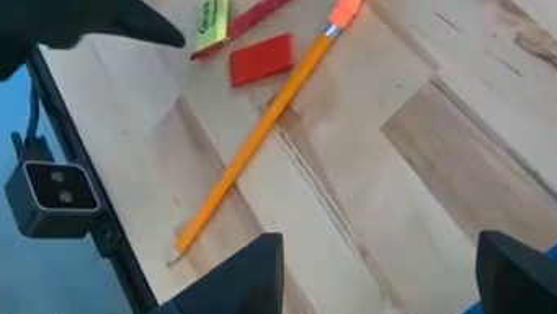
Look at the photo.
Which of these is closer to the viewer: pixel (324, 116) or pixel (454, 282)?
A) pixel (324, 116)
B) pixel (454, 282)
B)
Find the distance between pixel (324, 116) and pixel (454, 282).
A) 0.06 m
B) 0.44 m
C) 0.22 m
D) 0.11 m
D)
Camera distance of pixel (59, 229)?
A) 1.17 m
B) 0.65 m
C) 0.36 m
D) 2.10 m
C)
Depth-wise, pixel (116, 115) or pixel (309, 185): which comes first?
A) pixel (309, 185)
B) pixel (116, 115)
A)
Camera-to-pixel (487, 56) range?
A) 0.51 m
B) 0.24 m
B)
